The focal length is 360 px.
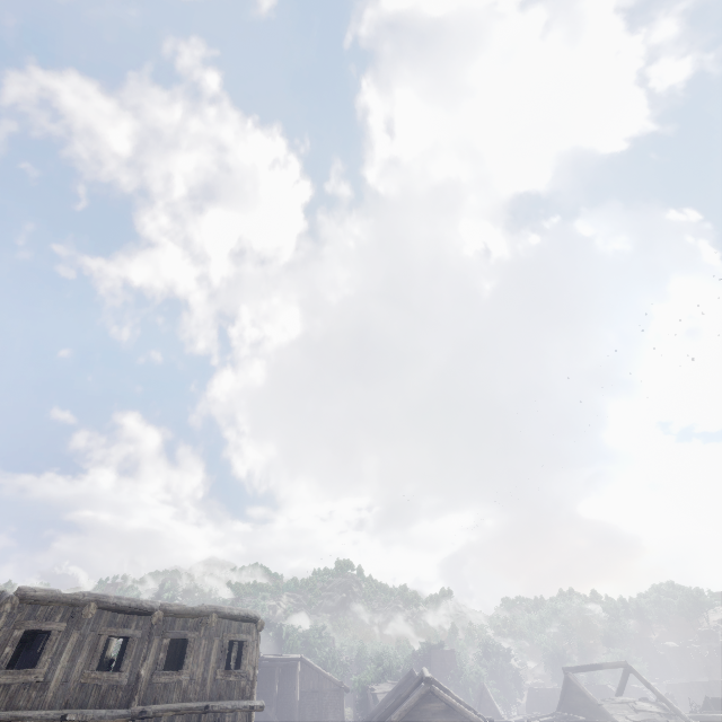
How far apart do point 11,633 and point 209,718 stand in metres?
7.11

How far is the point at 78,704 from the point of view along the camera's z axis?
35.7 feet

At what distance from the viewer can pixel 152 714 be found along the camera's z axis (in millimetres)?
11797

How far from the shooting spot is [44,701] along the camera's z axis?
1043cm

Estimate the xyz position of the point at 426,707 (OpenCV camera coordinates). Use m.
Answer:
(3.56, 18.69, 19.45)

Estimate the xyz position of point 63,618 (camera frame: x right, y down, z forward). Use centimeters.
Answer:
(-955, 828, 1160)

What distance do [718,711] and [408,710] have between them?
88.1 feet

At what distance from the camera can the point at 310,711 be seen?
39.6 m

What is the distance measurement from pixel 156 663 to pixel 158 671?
260 millimetres

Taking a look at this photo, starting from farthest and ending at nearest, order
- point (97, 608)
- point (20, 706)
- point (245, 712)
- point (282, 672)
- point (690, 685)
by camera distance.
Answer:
point (690, 685) > point (282, 672) > point (245, 712) > point (97, 608) > point (20, 706)

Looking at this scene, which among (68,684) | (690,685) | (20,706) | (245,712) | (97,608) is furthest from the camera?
(690,685)

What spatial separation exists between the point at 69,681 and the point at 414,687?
20853 mm

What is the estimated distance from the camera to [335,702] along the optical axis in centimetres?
4028

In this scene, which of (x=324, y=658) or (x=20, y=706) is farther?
(x=324, y=658)

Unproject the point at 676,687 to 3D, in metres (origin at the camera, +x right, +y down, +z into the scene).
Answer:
(46.92, 48.60, 53.72)

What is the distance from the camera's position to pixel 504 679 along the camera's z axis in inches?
2571

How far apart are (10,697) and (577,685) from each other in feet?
112

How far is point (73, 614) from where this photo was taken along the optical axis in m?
11.7

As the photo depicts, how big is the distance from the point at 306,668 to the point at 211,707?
3754 centimetres

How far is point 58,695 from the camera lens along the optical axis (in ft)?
35.0

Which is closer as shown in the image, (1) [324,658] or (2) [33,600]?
(2) [33,600]

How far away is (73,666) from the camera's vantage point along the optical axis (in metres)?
11.2

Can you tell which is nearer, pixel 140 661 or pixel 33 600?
pixel 33 600
